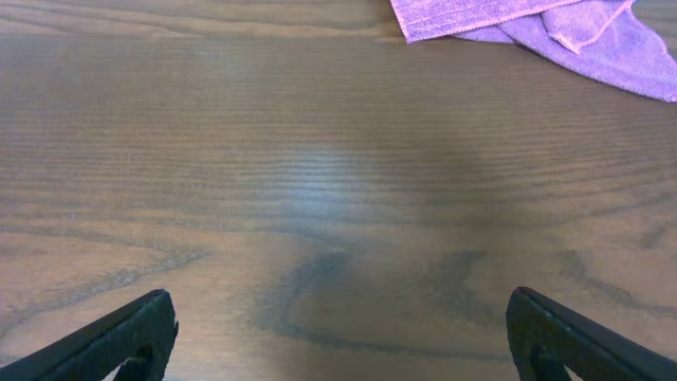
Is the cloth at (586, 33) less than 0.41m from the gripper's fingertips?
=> yes
